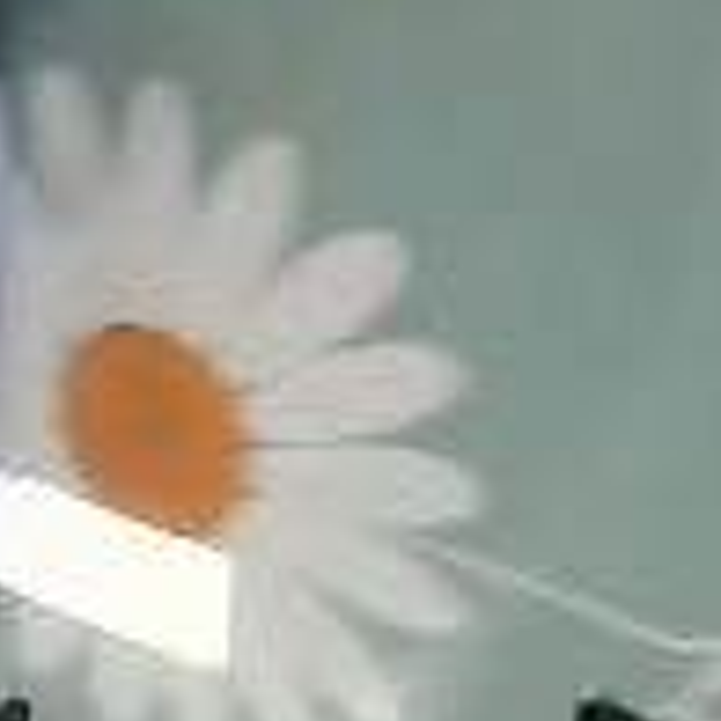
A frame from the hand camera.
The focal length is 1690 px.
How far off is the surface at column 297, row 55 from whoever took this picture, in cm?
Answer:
25.5 cm
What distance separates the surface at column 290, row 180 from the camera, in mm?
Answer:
262 mm
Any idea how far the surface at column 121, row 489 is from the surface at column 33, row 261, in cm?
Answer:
4.3 cm
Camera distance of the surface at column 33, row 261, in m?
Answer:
0.291 m
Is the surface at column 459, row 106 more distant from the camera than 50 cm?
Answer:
no
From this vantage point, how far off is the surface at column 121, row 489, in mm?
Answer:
298 mm
